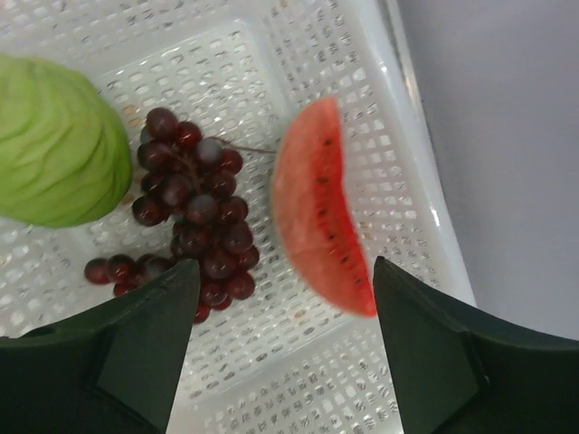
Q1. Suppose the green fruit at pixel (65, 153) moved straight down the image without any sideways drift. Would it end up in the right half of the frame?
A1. No

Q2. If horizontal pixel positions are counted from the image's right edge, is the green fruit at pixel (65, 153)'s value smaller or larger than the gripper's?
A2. Larger

